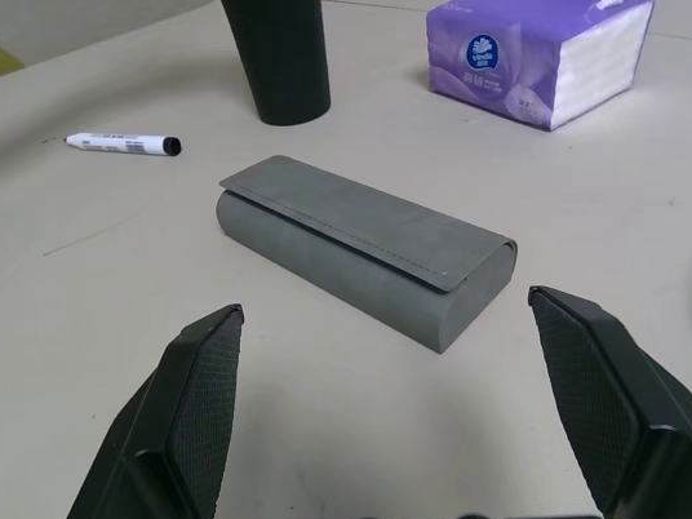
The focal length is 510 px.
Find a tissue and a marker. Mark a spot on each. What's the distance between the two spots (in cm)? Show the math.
Tissue: at (531, 53), depth ≈ 31.8 cm
Marker: at (127, 143), depth ≈ 39.7 cm
Difference across the image ≈ 29.2 cm
Depth difference = 39.7 − 31.8 = 7.9 cm
Total distance = √(difference across the image² + depth difference²) = √(29.2² + 7.9²) = 30.2 cm
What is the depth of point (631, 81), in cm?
36.5
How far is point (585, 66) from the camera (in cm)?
32.3
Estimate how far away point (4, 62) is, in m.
0.85
